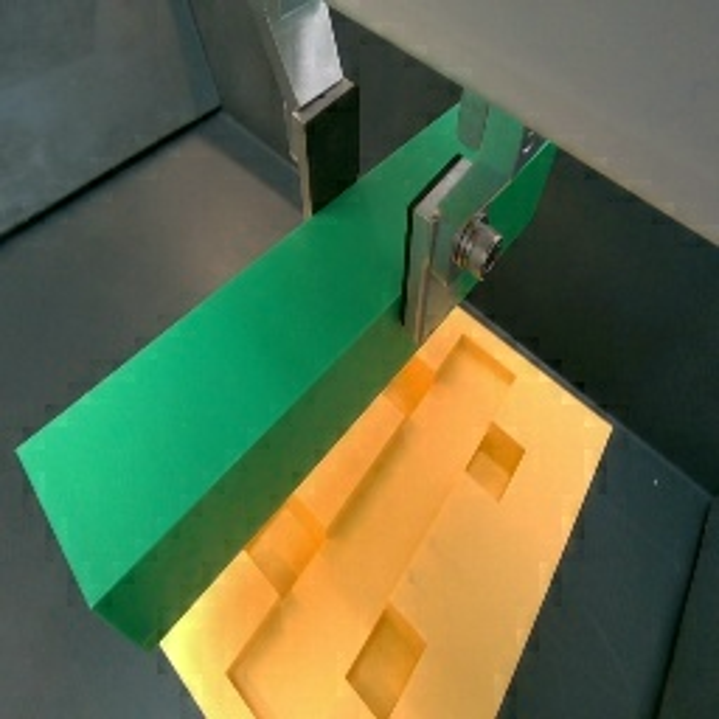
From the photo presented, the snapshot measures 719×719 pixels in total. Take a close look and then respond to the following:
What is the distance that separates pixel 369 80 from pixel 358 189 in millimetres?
258

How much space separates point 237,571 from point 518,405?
0.175 m

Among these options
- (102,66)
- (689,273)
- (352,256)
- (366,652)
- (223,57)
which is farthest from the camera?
(223,57)

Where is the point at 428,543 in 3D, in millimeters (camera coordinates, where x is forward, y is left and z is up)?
(222, -39, -70)

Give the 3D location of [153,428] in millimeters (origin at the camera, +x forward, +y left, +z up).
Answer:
(103, 47, -12)

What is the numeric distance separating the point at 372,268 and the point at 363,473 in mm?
127

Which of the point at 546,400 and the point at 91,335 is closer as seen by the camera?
the point at 546,400

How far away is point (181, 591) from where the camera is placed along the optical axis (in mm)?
106

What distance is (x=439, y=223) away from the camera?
10.5cm

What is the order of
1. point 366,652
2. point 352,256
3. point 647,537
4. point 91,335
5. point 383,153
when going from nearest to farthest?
point 352,256 < point 366,652 < point 647,537 < point 91,335 < point 383,153

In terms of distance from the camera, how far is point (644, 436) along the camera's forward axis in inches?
12.55

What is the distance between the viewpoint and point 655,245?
27.0 cm

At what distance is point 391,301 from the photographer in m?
0.125

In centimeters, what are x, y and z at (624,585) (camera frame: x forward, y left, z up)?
(27.1, -17.1, -10.6)

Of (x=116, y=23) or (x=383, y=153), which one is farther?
(x=116, y=23)

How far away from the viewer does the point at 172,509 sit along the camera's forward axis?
3.67 inches

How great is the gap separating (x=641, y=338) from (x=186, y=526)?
309 millimetres

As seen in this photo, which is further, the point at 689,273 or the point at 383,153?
the point at 383,153

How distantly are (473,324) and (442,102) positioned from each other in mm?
136

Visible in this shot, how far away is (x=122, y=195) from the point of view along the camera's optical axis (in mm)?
422

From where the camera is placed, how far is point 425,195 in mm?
110

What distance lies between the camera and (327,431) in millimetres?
129

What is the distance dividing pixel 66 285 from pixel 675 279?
45.0 cm
